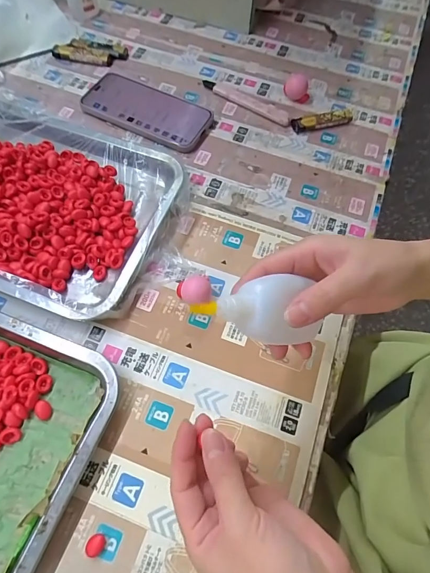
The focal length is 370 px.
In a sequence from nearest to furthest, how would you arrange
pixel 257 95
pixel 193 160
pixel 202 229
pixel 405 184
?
pixel 202 229, pixel 193 160, pixel 257 95, pixel 405 184

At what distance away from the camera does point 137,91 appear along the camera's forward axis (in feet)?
1.601

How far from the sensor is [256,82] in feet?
1.705

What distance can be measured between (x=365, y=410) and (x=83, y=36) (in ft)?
2.126

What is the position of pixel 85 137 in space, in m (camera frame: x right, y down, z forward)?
(-0.152, -0.175, 0.432)

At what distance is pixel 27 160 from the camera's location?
0.416 meters

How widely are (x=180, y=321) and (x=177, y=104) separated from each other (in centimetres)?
29.8

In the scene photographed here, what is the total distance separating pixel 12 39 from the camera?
0.534 m

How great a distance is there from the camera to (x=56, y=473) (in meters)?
0.275

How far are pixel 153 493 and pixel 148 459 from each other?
0.98 inches

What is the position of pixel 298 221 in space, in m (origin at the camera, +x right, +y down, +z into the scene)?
(0.094, -0.072, 0.411)

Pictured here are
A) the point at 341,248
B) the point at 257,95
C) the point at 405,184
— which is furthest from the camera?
the point at 405,184

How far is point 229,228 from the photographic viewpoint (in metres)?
0.402

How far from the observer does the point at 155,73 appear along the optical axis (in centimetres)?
52.0

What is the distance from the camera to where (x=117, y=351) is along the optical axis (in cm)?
33.8

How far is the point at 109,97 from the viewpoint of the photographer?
473 mm

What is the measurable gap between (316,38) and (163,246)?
1.488ft

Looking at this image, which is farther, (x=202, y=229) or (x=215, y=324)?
(x=202, y=229)

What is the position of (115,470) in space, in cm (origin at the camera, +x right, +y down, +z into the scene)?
(-7.9, 14.7, 29.3)

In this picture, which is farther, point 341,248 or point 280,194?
point 280,194

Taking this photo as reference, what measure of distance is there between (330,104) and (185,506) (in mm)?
510

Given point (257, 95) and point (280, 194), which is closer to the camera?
point (280, 194)

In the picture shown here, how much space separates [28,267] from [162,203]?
144mm
